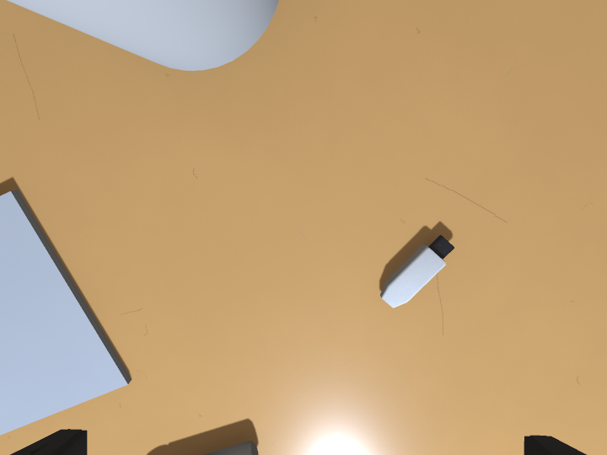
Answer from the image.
distance from camera to the plug at <416, 272> (inches): 7
d(the spot at pixel <395, 77>, the spot at pixel <306, 165>) (inches): 2
depth at the spot at pixel <593, 224> (inches): 7
sensor-to-spot at pixel <447, 233> distance (inches): 7
the spot at pixel <395, 77> depth value (inches): 6
depth at the spot at pixel <170, 369> (inches): 7
the spot at pixel <306, 165> camera range (inches): 7
